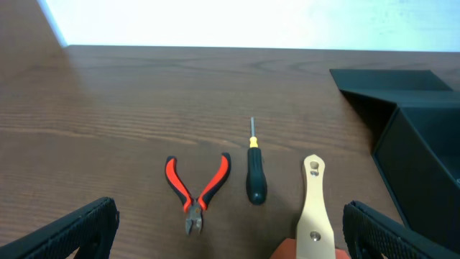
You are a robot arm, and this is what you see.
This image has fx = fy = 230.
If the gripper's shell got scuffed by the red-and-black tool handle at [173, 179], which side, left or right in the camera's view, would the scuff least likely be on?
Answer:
right
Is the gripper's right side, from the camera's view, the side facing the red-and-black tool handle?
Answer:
no
